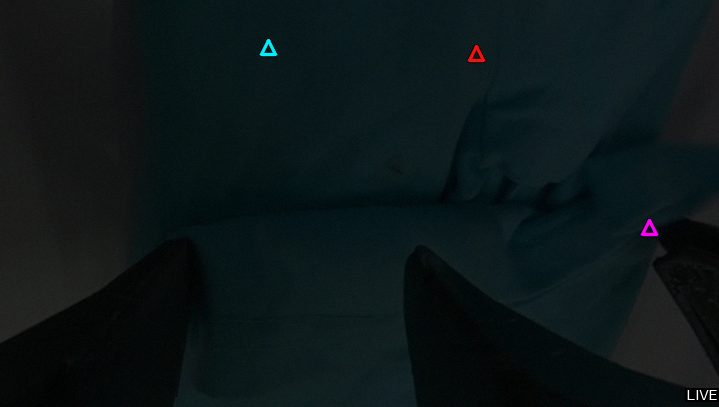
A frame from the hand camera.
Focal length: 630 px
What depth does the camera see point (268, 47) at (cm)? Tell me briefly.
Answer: The range from the camera to point (268, 47) is 14.3 centimetres.
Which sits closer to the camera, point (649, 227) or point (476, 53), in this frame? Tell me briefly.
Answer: In the comparison between point (649, 227) and point (476, 53), the closer to the camera is point (476, 53).
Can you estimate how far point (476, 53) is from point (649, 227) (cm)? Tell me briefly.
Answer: The 3D distance between point (649, 227) and point (476, 53) comes to 11.5 centimetres.
